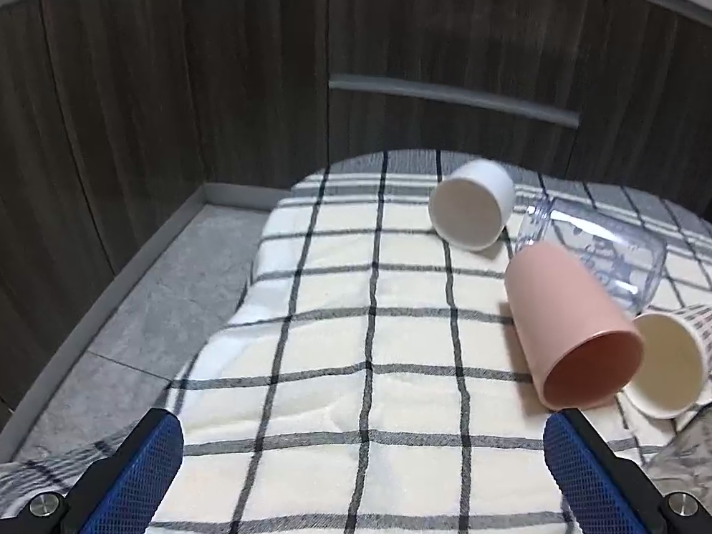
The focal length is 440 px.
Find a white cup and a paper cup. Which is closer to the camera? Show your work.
White cup: at (473, 213), depth ≈ 35.7 cm
Paper cup: at (677, 364), depth ≈ 22.8 cm
Compare the depths: 22.8 < 35.7
Answer: paper cup
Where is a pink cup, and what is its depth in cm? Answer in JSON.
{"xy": [573, 332], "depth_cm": 22.5}
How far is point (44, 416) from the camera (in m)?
0.719
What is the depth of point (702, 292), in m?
0.351
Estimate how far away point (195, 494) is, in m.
0.208
